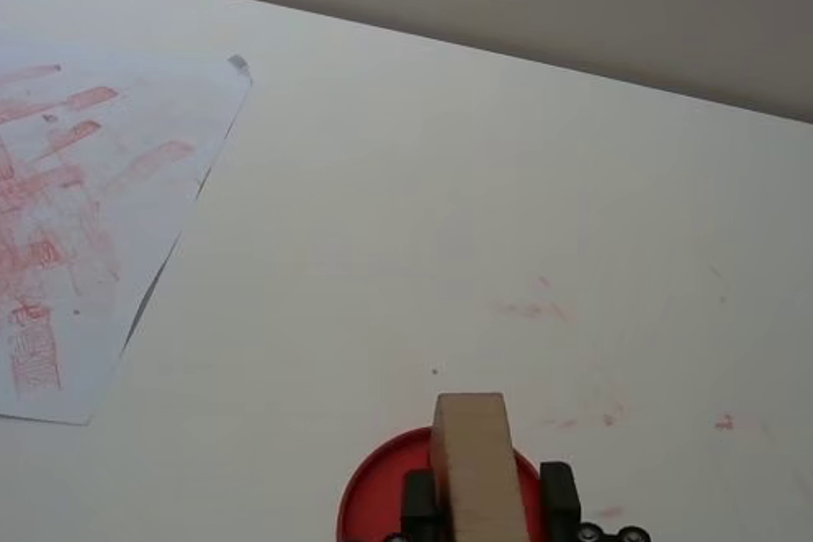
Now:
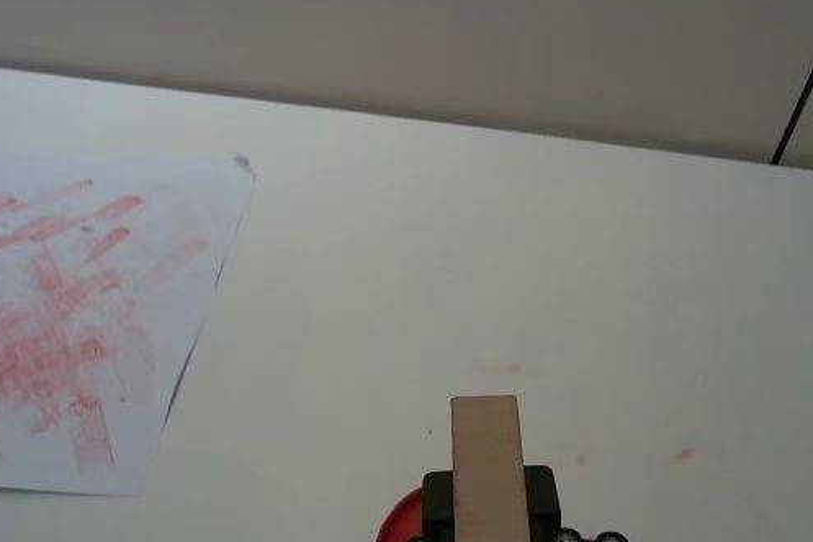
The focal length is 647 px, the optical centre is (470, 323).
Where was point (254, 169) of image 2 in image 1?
[251, 73]
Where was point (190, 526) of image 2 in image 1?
[147, 464]
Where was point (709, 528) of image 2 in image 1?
[752, 511]
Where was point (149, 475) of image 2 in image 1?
[101, 401]
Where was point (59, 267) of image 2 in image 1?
[13, 157]
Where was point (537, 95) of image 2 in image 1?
[573, 23]
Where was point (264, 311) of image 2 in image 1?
[251, 228]
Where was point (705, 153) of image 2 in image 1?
[750, 106]
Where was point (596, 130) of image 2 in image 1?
[633, 69]
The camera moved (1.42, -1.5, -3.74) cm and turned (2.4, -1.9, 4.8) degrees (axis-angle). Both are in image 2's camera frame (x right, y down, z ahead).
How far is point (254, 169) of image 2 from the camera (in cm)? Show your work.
Match in image 1: (251, 73)
Lens distortion: small
Without the rotation = (251, 73) rotated by (-2.4, 1.9, -4.8) degrees = (259, 124)
Shift in y = 124 - 169 = -45 px
Pixels from centre = 124 - 323 = -199 px
Depth = (focal length * move down - pixels from centre * move ahead) / shift = (647 * (-1.5) - (-199) * (-3.74)) / (-45) = (-970.5 - 744.26) / (-45) = -1714.76 / (-45) = 38.1 cm
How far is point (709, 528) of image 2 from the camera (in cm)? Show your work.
Match in image 1: (752, 511)
Lens distortion: small
Without the rotation = (752, 511) rotated by (-2.4, 1.9, -4.8) degrees = (798, 518)
Shift in x = 798 - 709 = 89 px
Pixels from centre = 798 - 470 = 328 px
Depth = (focal length * move right - pixels from centre * move ahead) / shift = (647 * 1.42 - 328 * (-3.74)) / 89 = (918.74 - (-1226.72)) / 89 = 2145.46 / 89 = 24.1 cm
